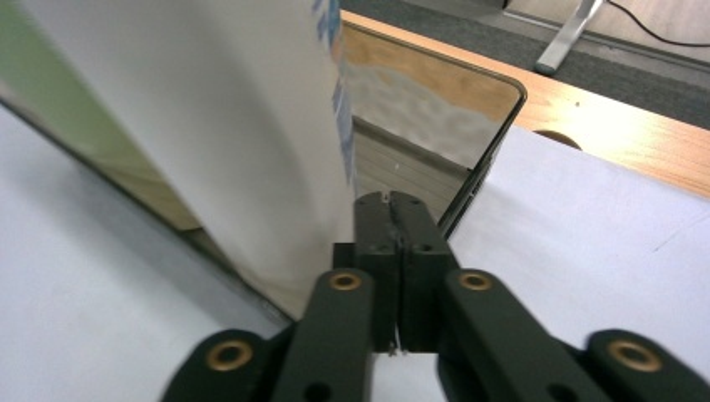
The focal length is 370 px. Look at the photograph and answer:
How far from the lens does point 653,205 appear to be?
22.1cm

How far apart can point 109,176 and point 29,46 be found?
0.195ft

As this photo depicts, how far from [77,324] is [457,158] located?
246 mm

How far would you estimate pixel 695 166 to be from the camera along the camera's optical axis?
10.11 inches

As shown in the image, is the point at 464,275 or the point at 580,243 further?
the point at 580,243

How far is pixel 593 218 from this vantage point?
0.218 meters

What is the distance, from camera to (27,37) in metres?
0.116

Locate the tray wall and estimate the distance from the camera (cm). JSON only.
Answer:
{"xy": [431, 104], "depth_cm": 22.1}

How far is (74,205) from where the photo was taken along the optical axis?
24.7cm

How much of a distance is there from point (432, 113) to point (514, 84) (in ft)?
0.186

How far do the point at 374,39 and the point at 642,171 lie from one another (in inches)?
8.34

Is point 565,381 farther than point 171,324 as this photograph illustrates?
No

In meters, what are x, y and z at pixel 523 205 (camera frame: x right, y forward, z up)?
(0.105, 0.226, -0.003)

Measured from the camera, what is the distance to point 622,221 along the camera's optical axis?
0.216 meters

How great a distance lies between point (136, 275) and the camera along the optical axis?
0.708ft

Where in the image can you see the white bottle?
(208, 108)

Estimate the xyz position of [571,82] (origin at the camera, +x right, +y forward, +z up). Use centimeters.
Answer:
(70.8, 117.7, 38.3)

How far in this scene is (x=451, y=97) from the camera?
0.208 metres

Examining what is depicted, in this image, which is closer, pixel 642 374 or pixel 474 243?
pixel 642 374
